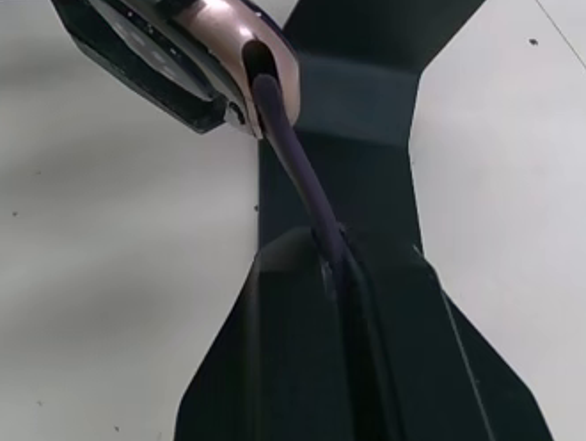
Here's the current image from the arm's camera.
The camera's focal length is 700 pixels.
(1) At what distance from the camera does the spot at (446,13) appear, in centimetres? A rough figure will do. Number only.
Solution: 24
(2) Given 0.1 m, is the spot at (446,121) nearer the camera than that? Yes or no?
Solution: No.
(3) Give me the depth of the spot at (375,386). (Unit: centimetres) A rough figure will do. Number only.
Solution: 7
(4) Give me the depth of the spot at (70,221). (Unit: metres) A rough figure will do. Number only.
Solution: 0.21
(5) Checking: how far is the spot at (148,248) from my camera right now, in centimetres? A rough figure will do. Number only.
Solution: 21
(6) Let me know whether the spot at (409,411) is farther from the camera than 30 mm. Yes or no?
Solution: Yes.
